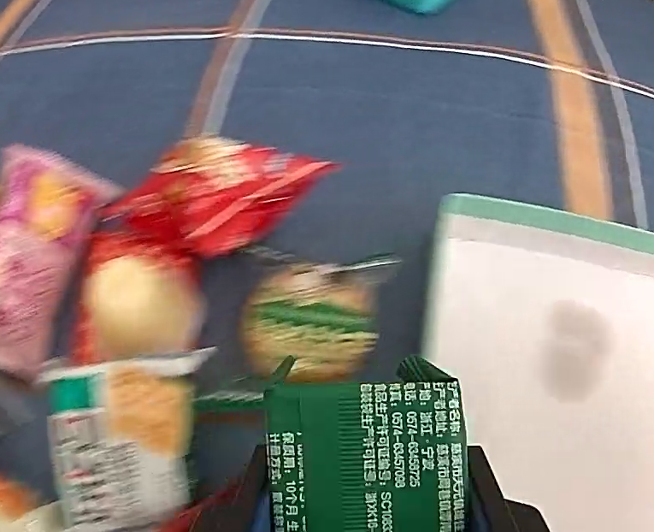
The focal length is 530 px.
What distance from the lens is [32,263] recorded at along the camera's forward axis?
0.686ft

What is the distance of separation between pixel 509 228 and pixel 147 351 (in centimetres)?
16.5

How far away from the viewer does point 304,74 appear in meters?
0.296

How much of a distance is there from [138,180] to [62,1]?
24.1 cm

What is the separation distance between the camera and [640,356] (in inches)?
8.42

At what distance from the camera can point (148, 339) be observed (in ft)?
0.633

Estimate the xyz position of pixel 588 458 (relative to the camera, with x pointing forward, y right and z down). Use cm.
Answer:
(19.3, 11.1, 8.0)

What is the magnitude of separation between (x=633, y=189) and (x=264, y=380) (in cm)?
22.4

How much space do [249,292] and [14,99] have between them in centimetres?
23.3

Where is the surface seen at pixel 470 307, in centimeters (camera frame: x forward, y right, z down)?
(22.6, 6.4, 1.8)

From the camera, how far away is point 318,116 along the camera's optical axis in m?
0.280

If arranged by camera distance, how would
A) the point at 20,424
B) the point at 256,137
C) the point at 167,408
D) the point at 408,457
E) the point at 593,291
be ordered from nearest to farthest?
the point at 408,457, the point at 167,408, the point at 20,424, the point at 593,291, the point at 256,137

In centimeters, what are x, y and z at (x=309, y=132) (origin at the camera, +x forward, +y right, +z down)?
(27.4, -1.0, -7.2)

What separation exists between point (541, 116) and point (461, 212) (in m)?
0.108

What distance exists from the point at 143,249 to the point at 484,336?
158 millimetres

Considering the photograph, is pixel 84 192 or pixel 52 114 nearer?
pixel 84 192

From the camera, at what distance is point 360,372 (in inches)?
8.04

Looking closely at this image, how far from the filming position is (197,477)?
19.4 cm

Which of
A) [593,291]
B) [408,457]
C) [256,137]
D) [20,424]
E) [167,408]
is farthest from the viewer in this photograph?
[256,137]

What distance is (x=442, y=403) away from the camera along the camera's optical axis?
0.098m

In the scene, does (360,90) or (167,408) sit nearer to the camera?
(167,408)

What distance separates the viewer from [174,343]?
20.5 centimetres

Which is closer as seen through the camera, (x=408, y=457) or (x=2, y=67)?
(x=408, y=457)
